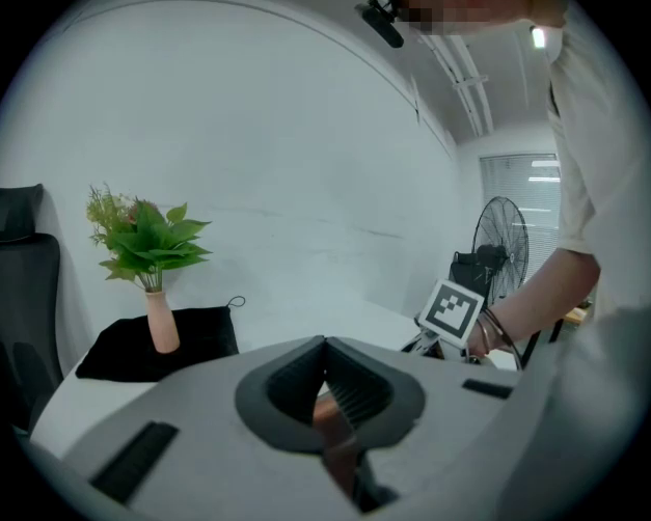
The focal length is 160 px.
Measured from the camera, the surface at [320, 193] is 513 millimetres away.
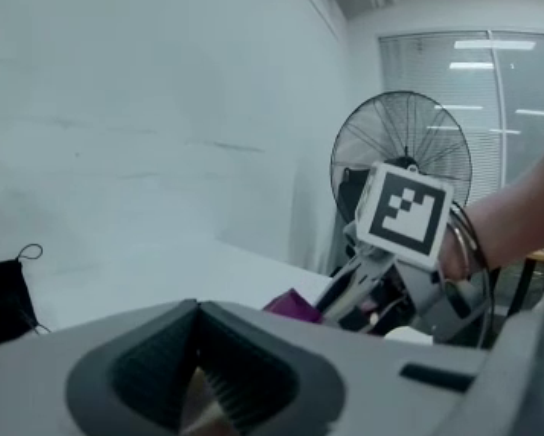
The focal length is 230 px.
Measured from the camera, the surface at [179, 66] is 489 millimetres away.
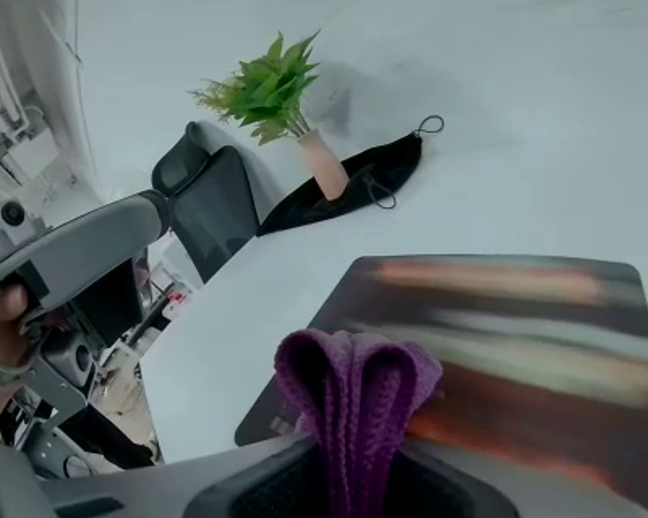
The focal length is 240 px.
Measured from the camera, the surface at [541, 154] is 259 millimetres away.
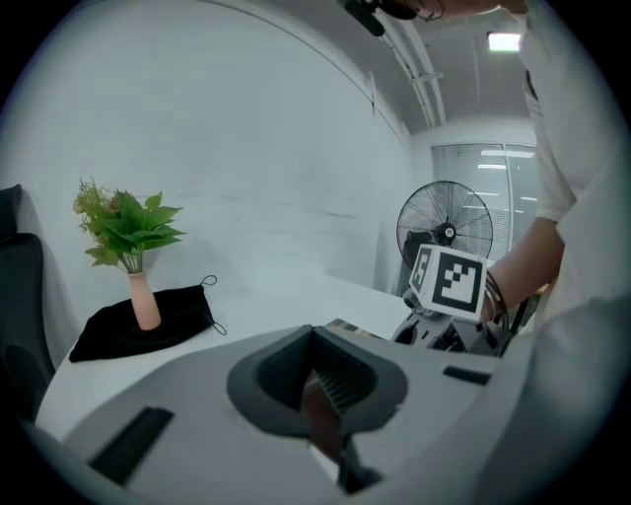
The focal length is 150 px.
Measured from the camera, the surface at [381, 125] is 1032 millimetres away.
